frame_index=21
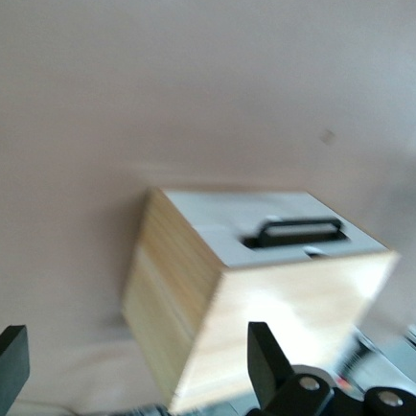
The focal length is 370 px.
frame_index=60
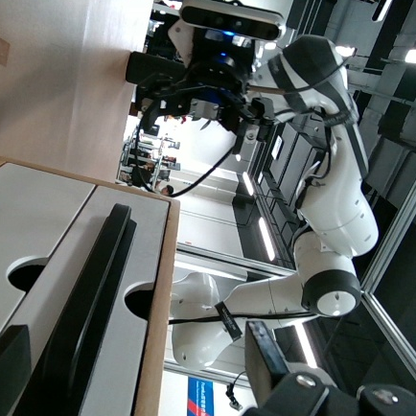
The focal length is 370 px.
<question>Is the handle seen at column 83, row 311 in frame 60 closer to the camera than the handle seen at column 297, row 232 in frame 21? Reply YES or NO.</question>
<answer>YES</answer>
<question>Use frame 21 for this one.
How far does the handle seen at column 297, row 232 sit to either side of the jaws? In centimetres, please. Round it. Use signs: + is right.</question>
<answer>+20</answer>
